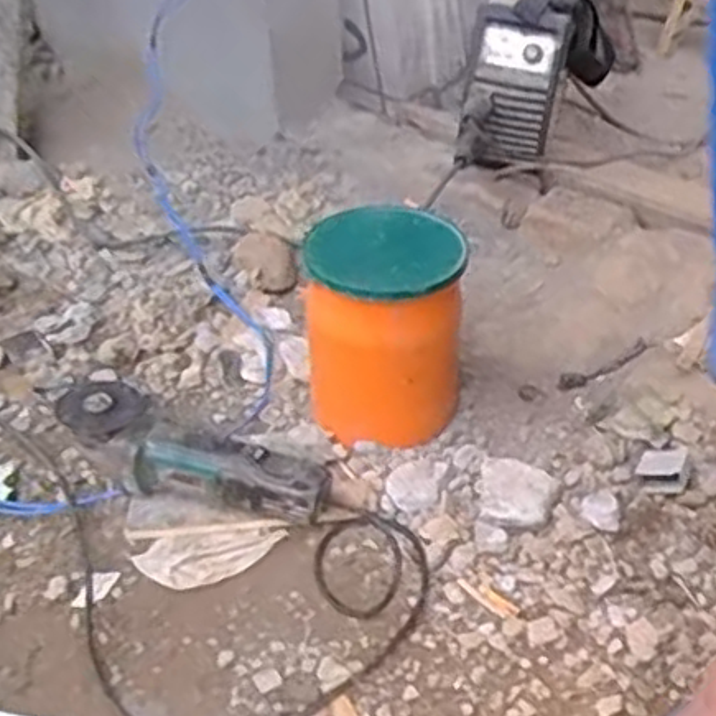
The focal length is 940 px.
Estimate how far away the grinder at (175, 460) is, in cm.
93.3
